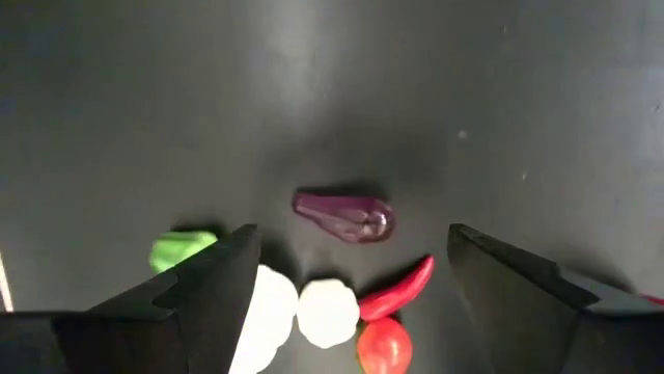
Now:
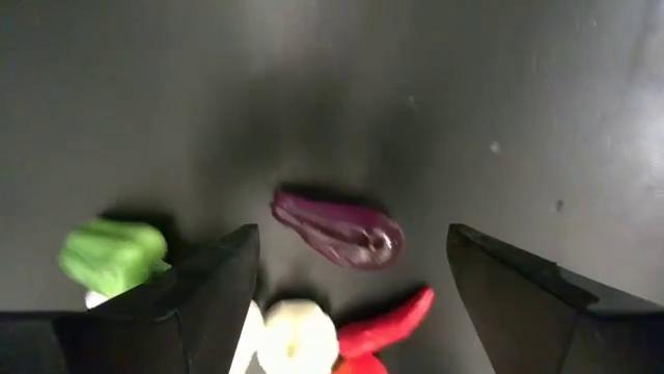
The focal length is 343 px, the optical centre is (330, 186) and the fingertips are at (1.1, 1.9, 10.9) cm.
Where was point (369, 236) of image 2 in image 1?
[369, 216]
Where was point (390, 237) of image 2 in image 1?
[385, 215]
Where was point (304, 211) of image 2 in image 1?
[317, 206]
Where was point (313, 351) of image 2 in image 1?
[339, 318]
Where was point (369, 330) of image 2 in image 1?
[384, 296]
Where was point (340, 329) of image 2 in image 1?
[360, 298]
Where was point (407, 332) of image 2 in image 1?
[413, 295]
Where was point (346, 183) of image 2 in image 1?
[352, 180]
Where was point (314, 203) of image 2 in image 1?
[324, 198]
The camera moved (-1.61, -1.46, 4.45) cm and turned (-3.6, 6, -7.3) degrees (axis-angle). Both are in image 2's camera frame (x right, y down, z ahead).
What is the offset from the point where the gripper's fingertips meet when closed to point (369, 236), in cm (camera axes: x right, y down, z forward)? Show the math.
Match in image 1: (369, 216)
Lens distortion: small
With the camera's turn undone = (369, 216) rotated by (3.6, -6, 7.3) degrees = (330, 197)
Parallax in x = 330 − 369 = -39 px
Pixels from centre = 330 − 330 = 0 px
Depth = (focal length × move right − pixels from centre × move ahead) / parallax = (343 × (-1.61) − 0 × 4.45) / (-39) = (-552.23 − 0) / (-39) = -552.23 / (-39) = 14.2 cm
Right of the camera = (x − centre x) × depth / focal length = (369 − 330) × 14.2 / 343 = 1.6 cm
Down from the camera = (y − centre y) × depth / focal length = (236 − 186) × 14.2 / 343 = 2.1 cm
Offset = (right, down, depth) − fingertips = (1.6, 2.1, 14.2) − (1.1, 1.9, 10.9) = (0.5, 0.2, 3.3) cm
If I closed now, would that point be between the fingertips? no
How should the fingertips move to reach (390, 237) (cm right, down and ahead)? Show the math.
Match in image 1: (385, 215)
Lens distortion: small
With the camera's turn undone = (385, 215) rotated by (3.6, -6, 7.3) degrees = (346, 198)
Parallax in x = 346 − 390 = -44 px
Pixels from centre = 346 − 330 = 16 px
Depth = (focal length × move right − pixels from centre × move ahead) / parallax = (343 × (-1.61) − 16 × 4.45) / (-44) = (-552.23 − 71.2) / (-44) = -623.43 / (-44) = 14.2 cm
Right of the camera = (x − centre x) × depth / focal length = (390 − 330) × 14.2 / 343 = 2.5 cm
Down from the camera = (y − centre y) × depth / focal length = (237 − 186) × 14.2 / 343 = 2.1 cm
Offset = (right, down, depth) − fingertips = (2.5, 2.1, 14.2) − (1.1, 1.9, 10.9) = (1.4, 0.2, 3.3) cm
If I closed now, would that point be between the fingertips? no
